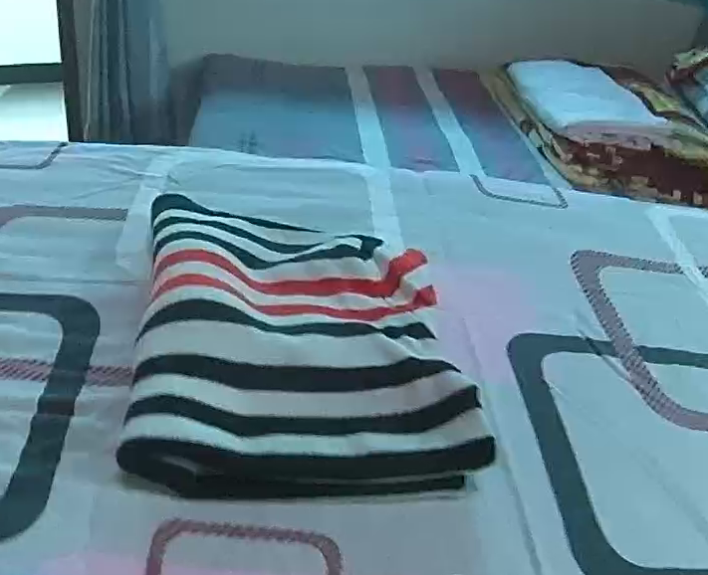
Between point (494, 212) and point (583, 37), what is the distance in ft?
5.453

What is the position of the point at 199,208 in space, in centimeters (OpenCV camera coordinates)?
(-14.1, -7.5, 68.1)

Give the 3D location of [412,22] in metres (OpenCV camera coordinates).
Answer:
(0.201, -0.787, 2.120)

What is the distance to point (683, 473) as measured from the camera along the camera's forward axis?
18.91 inches

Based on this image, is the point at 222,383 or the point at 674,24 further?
the point at 674,24

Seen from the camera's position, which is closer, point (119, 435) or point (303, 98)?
point (119, 435)

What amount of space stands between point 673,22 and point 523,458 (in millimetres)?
2151

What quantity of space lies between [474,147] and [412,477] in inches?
53.63

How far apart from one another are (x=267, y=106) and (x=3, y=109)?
1.984m

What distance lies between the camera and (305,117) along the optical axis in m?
1.741

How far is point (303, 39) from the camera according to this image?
2113 millimetres

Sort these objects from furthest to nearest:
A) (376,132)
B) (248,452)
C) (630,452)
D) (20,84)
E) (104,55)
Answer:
(20,84) → (104,55) → (376,132) → (630,452) → (248,452)

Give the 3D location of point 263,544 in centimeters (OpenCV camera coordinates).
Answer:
(-4.8, 14.2, 39.2)

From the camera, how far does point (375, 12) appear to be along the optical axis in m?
2.096

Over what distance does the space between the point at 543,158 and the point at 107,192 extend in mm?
1255

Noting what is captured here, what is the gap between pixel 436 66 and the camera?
2.193 m

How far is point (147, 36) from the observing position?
6.410 feet

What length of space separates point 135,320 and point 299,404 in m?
0.160

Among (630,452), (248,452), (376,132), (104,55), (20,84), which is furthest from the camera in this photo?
(20,84)

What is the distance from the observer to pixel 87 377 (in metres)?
0.484

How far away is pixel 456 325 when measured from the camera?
0.594m

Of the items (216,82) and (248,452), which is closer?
(248,452)

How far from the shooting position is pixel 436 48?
2.163 metres
